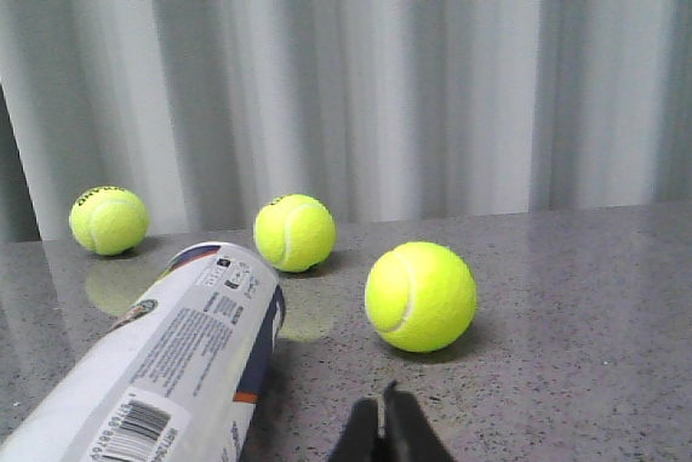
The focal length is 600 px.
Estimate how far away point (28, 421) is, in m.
0.190
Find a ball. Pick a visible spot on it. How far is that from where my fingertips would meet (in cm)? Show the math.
Where the fingertips would meet: at (389, 440), depth ~ 11.7 cm
Ball: at (421, 297), depth ~ 33.3 cm
Forward = object depth - fingertip depth = 33.3 - 11.7 = 21.6 cm
Right of the fingertips ~ 2.3 cm
Down from the fingertips ~ -2.0 cm
Total distance = sqrt(forward**2 + right**2 + down**2) = sqrt(21.6**2 + 2.3**2 + (-2.0)**2) = 21.8 cm
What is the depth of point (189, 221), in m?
0.662
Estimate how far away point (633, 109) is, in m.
0.645
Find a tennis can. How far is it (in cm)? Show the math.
Location: (149, 401)
Edge pixels: (50, 392), (241, 453)
Size in pixels = sqrt((241 - 50)**2 + (453 - 392)**2) = 201 px
Real size ~ 6.9 cm
Depth = focal length * real size / size in pixels = 600 * 6.9 / 201 = 20.6 cm
